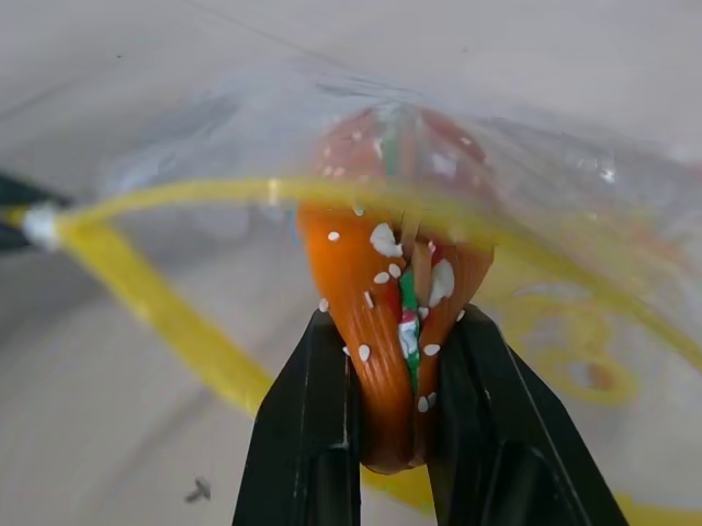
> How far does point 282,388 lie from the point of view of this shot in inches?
2.5 inches
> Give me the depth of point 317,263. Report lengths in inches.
2.9 inches
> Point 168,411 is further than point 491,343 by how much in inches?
3.3 inches
